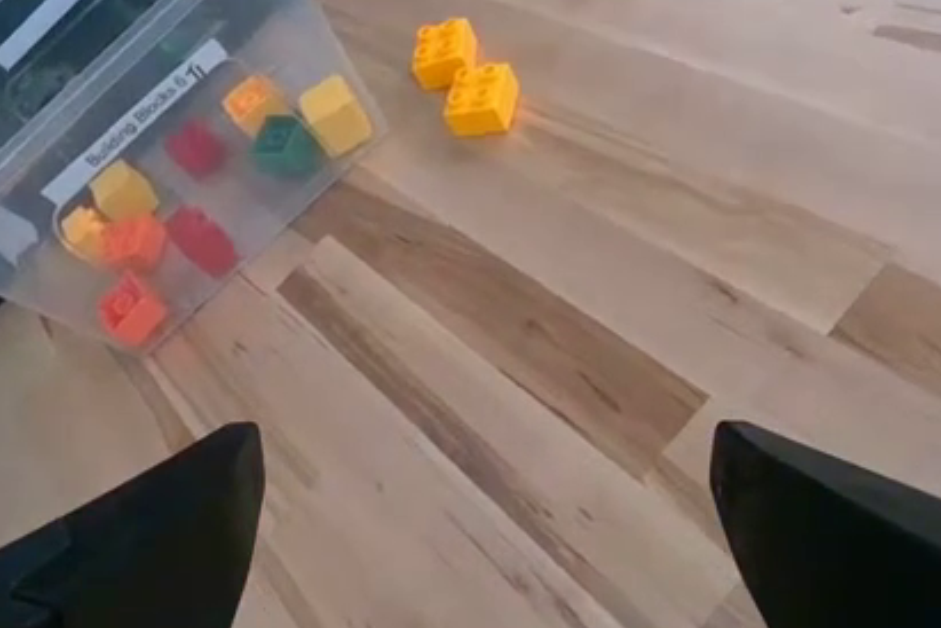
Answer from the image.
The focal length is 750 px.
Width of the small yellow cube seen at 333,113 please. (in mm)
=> 31 mm
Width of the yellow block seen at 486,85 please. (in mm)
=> 37 mm
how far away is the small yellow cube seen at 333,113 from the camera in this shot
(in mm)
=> 410 mm
